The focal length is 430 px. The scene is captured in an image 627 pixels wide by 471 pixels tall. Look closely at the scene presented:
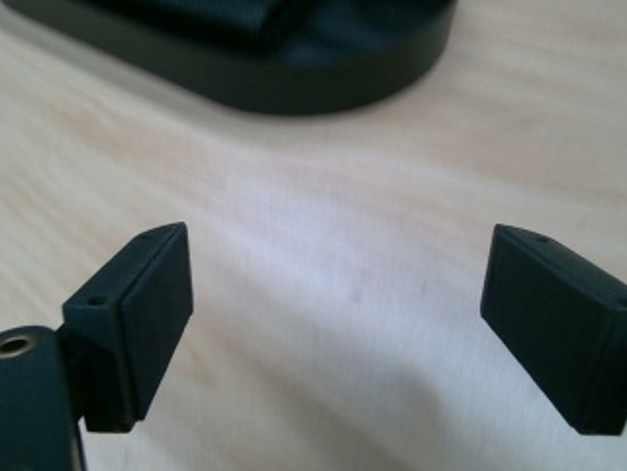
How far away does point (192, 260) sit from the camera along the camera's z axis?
0.152m

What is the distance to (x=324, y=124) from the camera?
186 mm

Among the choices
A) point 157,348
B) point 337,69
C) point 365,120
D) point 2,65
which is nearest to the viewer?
point 157,348

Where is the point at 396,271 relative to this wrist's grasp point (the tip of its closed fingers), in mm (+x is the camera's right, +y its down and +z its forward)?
(23, 6, 36)

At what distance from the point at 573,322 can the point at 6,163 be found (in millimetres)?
209

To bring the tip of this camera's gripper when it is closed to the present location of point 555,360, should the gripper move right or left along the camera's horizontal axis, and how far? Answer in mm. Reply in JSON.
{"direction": "right", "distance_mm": 38}

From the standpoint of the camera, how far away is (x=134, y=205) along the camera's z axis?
0.165m

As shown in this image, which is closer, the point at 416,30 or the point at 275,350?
the point at 275,350

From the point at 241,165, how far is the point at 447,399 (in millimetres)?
114

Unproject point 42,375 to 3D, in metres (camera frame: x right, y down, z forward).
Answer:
(-0.036, 0.019, 0.056)

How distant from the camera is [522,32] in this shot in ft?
0.715

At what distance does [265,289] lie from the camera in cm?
14.5

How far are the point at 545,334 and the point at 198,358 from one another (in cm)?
9.8

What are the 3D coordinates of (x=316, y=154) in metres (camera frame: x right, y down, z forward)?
(0.001, -0.034, 0.177)

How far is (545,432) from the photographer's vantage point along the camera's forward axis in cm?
12.2

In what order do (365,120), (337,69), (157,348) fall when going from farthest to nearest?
1. (365,120)
2. (337,69)
3. (157,348)

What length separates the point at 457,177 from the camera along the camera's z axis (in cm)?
17.0

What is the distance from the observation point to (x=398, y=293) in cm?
14.5

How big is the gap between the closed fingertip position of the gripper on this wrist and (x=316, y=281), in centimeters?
3.6

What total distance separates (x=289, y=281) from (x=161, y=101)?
11.2cm

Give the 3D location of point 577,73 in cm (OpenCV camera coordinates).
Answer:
(12.4, -7.6, 20.1)

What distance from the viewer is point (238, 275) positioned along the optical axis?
5.84 inches

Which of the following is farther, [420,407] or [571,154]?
[571,154]

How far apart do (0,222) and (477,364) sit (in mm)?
180

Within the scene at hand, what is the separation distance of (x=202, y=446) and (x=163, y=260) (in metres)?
0.067

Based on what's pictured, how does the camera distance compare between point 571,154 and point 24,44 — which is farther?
point 24,44

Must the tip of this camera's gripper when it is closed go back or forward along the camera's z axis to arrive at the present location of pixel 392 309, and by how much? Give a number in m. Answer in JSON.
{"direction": "forward", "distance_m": 0.029}
